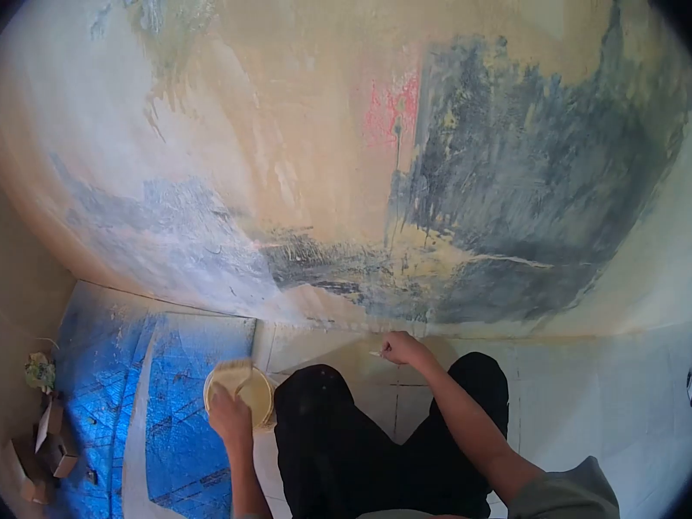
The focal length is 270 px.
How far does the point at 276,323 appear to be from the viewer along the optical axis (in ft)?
2.755

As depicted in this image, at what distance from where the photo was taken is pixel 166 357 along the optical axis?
76.2cm

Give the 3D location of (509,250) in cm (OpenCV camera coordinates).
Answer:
(29.6, -1.7, 41.8)

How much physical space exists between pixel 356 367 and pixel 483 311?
389 millimetres

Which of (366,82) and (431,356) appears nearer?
(366,82)

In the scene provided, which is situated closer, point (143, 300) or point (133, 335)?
point (133, 335)

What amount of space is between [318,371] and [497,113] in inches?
21.57

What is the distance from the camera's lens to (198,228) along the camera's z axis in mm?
491

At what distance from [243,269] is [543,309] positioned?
795 millimetres

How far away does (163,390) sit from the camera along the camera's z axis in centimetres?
67.9

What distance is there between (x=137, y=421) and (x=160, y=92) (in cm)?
102.4

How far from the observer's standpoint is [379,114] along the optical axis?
273 mm

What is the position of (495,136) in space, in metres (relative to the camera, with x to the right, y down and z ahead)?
(0.183, -0.151, 0.263)

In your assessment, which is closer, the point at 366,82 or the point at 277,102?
the point at 366,82

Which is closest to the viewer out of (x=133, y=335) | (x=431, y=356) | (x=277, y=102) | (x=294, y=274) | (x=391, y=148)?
(x=277, y=102)

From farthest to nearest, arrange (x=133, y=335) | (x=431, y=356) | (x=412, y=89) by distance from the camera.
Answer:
(x=133, y=335)
(x=431, y=356)
(x=412, y=89)

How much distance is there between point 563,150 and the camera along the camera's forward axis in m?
0.242

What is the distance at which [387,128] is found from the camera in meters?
0.289

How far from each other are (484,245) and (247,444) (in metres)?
0.524

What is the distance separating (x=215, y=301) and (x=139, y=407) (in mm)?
542

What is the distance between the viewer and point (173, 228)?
502 mm

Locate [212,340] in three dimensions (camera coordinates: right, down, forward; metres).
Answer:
(-0.446, 0.271, 0.786)

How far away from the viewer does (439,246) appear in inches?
17.48
